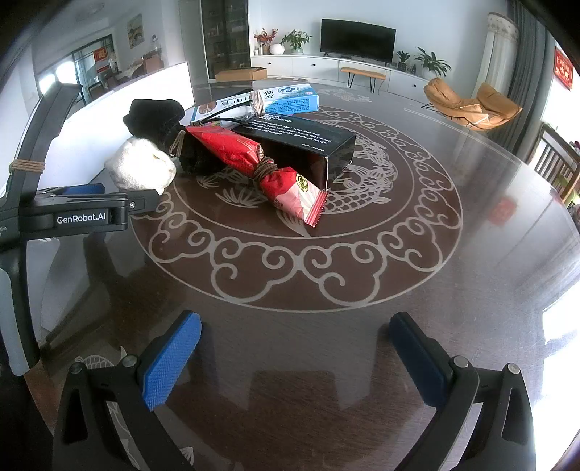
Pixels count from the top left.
Pixel column 362, row 144 has a depth from the camera of 20.7 cm.
From the lens, pixel column 343, row 362 is about 9.0 cm away.
In this photo, of pixel column 217, row 372 and pixel column 385, row 122, the one closer to the camera is pixel column 217, row 372.
Checking pixel column 319, row 362 against pixel column 317, row 270, the one with less depth is pixel column 319, row 362.
The distance of pixel column 317, row 270 from pixel column 343, row 362 is about 5.0 cm.
The camera sees pixel column 377, row 71 at a depth of 179.2 cm.
